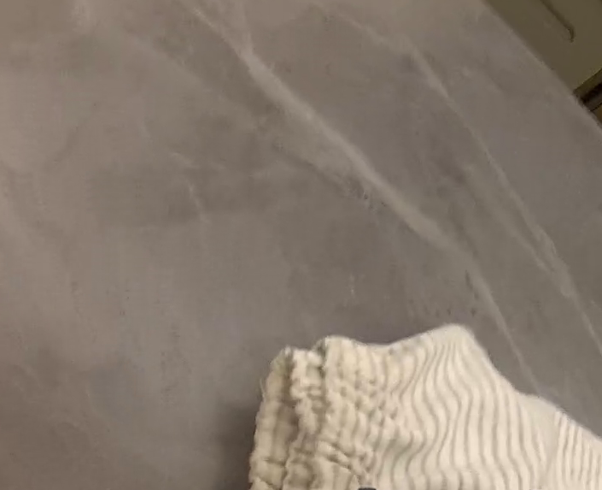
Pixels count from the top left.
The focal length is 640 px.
Range to the spot at pixel (125, 18)? Answer: 9.5 in
Is the spot at pixel (284, 280) more remote from the camera than the spot at pixel (495, 354)? (yes/no) Answer: No
Which sits in front relative to the camera, the spot at pixel (27, 180) or the spot at pixel (30, 382)? Answer: The spot at pixel (30, 382)
The spot at pixel (36, 218) or the spot at pixel (330, 20), which one's closer? Answer: The spot at pixel (36, 218)
How far apart, point to point, are the spot at pixel (36, 218) and the spot at pixel (125, 18)? Answer: 4.2 in
